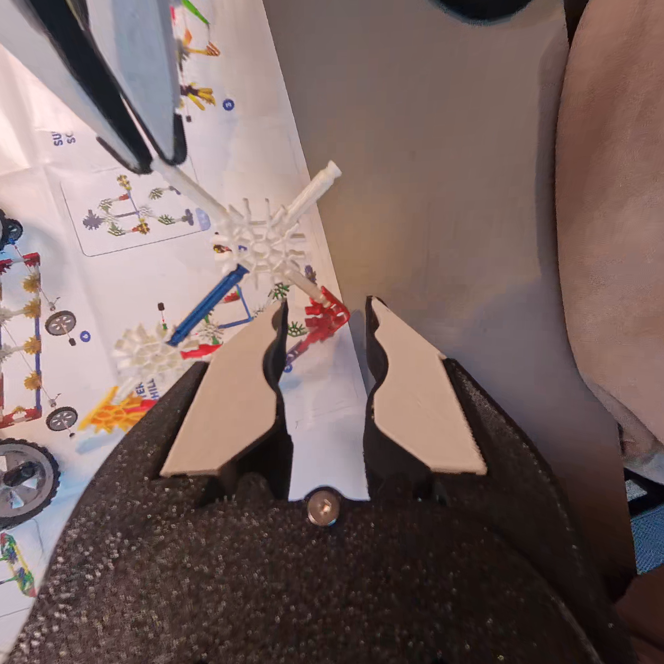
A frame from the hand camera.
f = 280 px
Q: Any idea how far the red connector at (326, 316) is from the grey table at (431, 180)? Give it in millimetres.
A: 111 mm
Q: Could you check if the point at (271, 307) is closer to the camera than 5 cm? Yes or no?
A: no
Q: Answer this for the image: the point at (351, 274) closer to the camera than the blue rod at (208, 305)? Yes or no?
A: no
